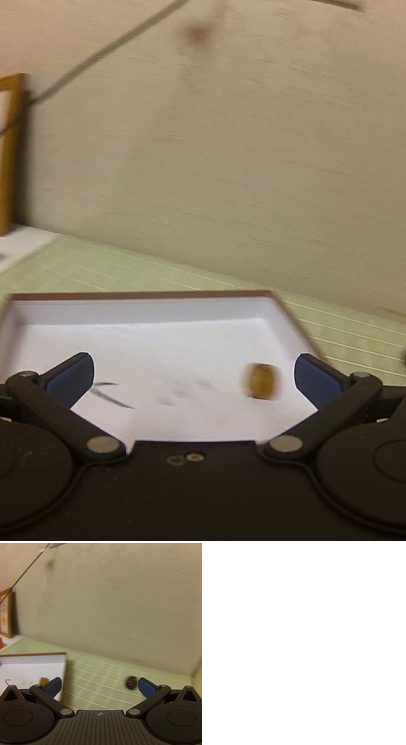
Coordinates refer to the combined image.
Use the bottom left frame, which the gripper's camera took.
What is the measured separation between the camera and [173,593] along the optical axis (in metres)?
0.294

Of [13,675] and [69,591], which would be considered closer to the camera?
[13,675]

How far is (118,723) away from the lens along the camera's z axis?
1.84 inches

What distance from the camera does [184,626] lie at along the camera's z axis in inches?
12.33

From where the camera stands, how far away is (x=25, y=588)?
51.8 centimetres

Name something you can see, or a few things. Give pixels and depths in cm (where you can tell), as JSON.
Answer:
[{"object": "black cable", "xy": [15, 583]}, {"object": "dark fruit", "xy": [130, 682], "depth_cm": 29.7}]

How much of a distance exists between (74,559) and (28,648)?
0.452 m

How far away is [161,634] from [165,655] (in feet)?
0.264

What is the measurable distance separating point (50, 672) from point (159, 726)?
0.368 metres

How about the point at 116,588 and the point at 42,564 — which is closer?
the point at 116,588

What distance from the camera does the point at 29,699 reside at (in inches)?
2.80

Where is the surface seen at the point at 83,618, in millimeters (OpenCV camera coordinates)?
(-69, -101, 453)

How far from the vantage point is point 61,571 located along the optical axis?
40.7 cm

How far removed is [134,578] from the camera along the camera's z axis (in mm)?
327

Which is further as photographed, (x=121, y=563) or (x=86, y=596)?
(x=86, y=596)

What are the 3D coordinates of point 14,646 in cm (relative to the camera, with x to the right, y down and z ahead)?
(-45.6, 0.9, 49.2)

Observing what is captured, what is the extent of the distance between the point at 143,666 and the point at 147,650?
0.196 ft

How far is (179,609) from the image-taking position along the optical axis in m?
0.304
